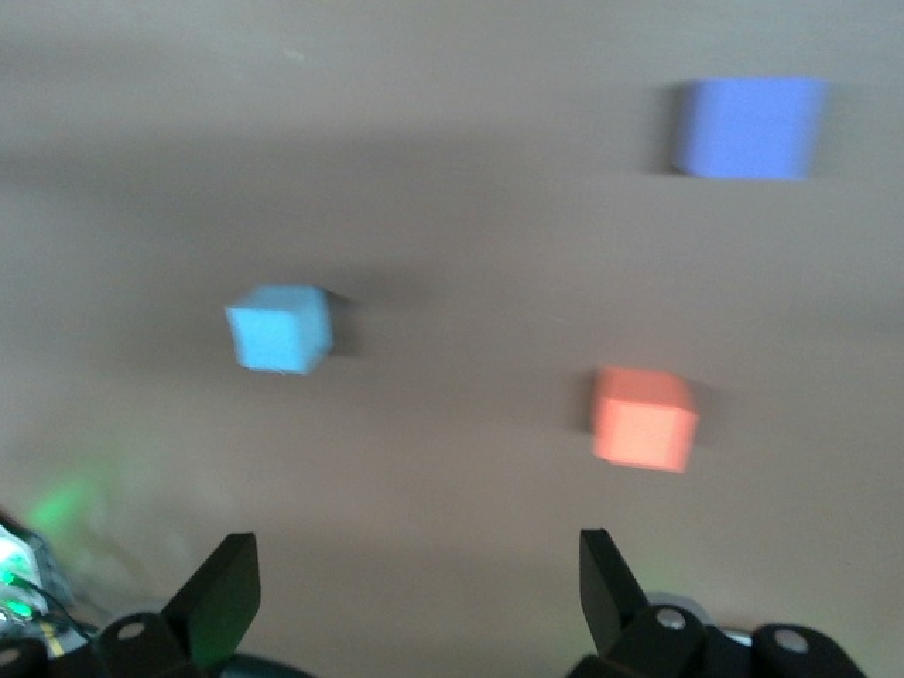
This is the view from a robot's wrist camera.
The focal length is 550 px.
Pushing the blue block at column 749, row 127 rightward: does that bring it nearer the image centre?
no

Moving the orange block at column 644, row 423 the greatest distance sideways to touch a side border, which border, left or right, would it touch?
left

Would the blue block at column 749, row 127 be cut away before the middle if you cropped the photo bit by bit from its left side?
no

